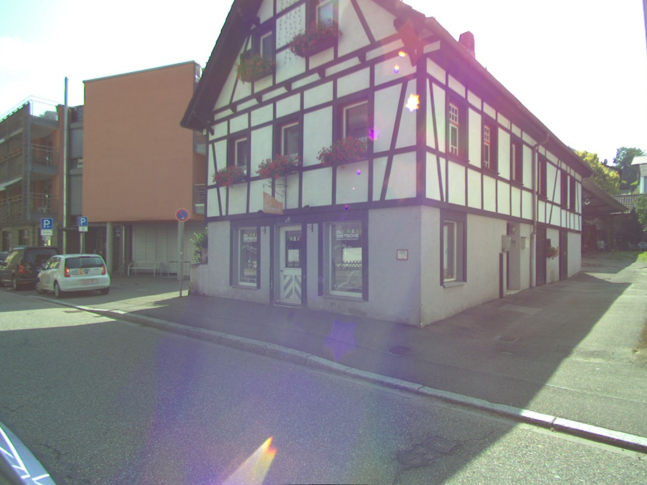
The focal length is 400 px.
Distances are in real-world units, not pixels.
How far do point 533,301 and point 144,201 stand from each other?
18.2 metres

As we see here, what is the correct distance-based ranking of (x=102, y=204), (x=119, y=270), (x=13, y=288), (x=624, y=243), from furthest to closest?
(x=624, y=243), (x=119, y=270), (x=102, y=204), (x=13, y=288)

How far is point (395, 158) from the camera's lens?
797cm

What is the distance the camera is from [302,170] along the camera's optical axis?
32.0 feet

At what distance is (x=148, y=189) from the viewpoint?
20.7 m

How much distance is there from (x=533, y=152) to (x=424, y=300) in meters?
8.29

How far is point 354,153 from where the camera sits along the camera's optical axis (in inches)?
321

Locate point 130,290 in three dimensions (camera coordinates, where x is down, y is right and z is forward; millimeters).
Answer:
(1890, -7775, 16295)

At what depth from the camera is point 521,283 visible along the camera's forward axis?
12.3m

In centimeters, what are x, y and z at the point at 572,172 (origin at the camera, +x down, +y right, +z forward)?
(-302, 1108, 1783)

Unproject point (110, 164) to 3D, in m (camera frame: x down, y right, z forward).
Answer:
(-4.04, -11.33, 21.57)

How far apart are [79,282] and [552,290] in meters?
15.7

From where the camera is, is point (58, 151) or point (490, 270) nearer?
point (490, 270)

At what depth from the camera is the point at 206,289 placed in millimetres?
12819

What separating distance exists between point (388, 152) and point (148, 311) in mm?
7044

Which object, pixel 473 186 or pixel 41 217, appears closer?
pixel 473 186

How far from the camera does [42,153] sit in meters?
28.4

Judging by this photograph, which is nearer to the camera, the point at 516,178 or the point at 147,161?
the point at 516,178

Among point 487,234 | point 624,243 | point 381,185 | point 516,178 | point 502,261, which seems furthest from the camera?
point 624,243

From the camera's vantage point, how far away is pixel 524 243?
12312mm

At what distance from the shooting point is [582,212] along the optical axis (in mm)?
19306

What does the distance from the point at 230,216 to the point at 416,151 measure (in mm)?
6180

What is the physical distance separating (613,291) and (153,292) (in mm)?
15617
